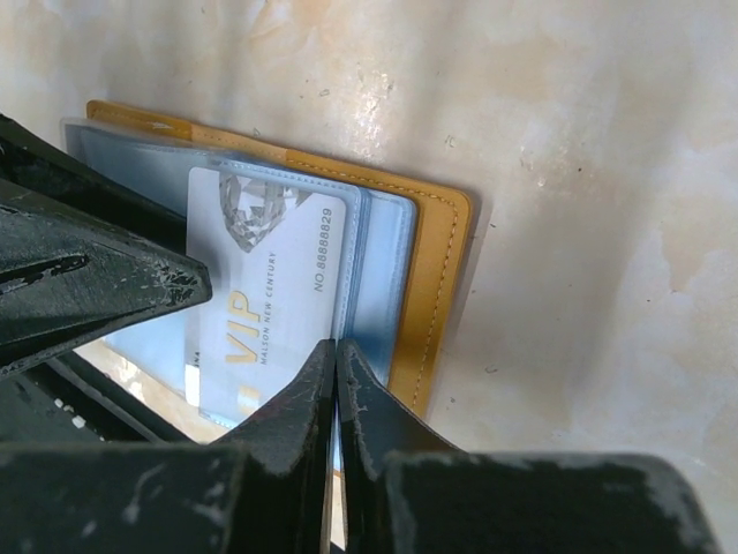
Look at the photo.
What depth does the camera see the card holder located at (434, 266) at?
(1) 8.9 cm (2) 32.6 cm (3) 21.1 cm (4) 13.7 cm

(4) 13.7 cm

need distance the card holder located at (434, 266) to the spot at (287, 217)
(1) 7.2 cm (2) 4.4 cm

(2) 4.4 cm

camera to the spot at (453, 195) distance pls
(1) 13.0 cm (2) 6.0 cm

(1) 13.0 cm

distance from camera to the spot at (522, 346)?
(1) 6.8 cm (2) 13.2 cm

(2) 13.2 cm

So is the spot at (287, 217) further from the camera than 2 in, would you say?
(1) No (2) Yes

(2) Yes

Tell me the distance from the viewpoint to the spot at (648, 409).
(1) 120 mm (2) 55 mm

(1) 120 mm

